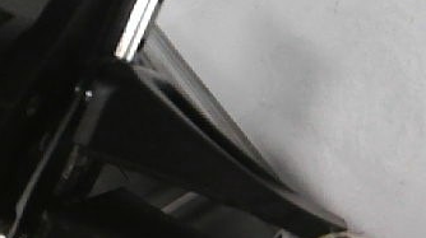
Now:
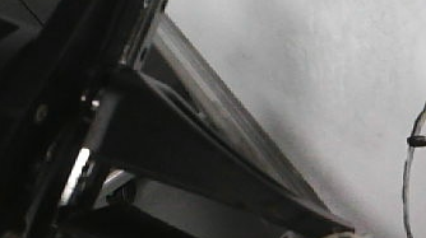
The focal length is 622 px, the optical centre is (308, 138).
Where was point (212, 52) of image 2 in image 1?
[231, 102]
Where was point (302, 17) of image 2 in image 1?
[326, 65]
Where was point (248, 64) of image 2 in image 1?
[267, 113]
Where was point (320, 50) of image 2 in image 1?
[343, 98]
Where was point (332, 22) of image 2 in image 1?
[356, 70]
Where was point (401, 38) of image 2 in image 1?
out of view
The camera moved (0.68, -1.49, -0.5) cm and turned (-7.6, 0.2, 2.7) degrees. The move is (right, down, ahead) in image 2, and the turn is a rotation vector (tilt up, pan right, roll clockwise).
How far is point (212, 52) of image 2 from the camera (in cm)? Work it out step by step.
In image 1: (231, 102)
Lens distortion: small
With the camera's turn undone = (231, 102) rotated by (7.6, -0.2, -2.7) degrees = (224, 22)
Shift in y = 22 - 52 = -30 px
Pixels from centre = 22 - 138 = -116 px
Depth = (focal length * move down - pixels from centre * move ahead) / shift = (622 * (-1.49) - (-116) * (-0.5)) / (-30) = (-926.78 - 58) / (-30) = -984.78 / (-30) = 32.8 cm
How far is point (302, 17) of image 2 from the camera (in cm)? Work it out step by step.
In image 1: (326, 65)
Lens distortion: small
With the camera's turn undone = (326, 65) rotated by (7.6, -0.2, -2.7) degrees = (319, -21)
Shift in y = -21 - 17 = -38 px
Pixels from centre = -21 - 138 = -159 px
Depth = (focal length * move down - pixels from centre * move ahead) / shift = (622 * (-1.49) - (-159) * (-0.5)) / (-38) = (-926.78 - 79.5) / (-38) = -1006.28 / (-38) = 26.5 cm
